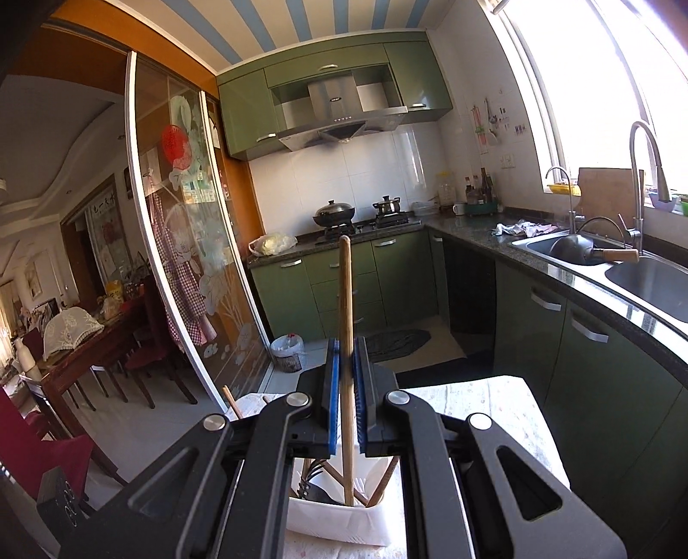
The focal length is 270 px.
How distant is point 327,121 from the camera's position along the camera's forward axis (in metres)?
1.596

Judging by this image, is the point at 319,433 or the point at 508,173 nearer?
the point at 319,433

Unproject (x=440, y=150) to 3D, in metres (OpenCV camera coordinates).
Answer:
(0.886, -1.192, 2.043)

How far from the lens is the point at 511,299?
0.783 metres

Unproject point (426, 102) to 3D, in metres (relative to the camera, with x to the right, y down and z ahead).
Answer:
(0.641, -1.366, 1.575)

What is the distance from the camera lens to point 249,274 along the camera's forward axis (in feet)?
6.048

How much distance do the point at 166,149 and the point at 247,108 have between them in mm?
902

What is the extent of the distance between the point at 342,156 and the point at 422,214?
0.835m

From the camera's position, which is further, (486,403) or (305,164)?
(305,164)

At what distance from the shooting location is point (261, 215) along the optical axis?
7.383 feet

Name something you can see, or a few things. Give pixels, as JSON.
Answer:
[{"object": "wooden chopstick", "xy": [345, 293]}, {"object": "holder", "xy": [336, 525]}, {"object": "sink", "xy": [645, 284]}]

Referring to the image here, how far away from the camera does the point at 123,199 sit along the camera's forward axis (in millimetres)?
2185

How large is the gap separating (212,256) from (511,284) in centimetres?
149.3

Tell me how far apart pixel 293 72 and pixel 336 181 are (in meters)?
1.018

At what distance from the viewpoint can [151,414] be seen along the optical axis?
148.9 centimetres

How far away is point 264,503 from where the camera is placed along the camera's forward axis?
41 mm

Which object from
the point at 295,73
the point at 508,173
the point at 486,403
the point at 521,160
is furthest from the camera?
the point at 295,73

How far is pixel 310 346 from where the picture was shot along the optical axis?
2033 mm
